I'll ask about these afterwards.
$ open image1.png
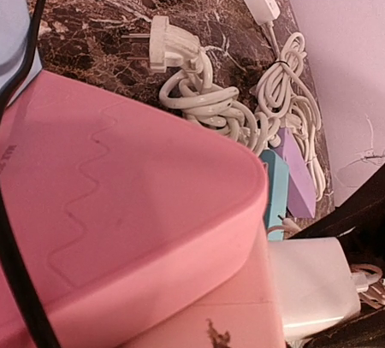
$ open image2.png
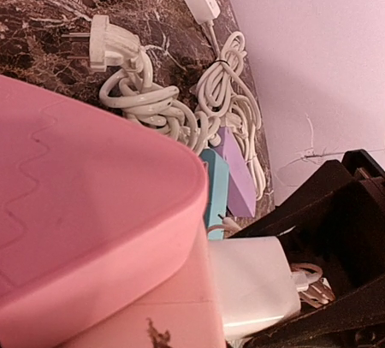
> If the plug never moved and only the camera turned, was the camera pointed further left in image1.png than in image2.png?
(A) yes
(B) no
A
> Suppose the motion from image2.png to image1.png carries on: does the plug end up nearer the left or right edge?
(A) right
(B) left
A
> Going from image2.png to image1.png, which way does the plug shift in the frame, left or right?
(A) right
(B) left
A
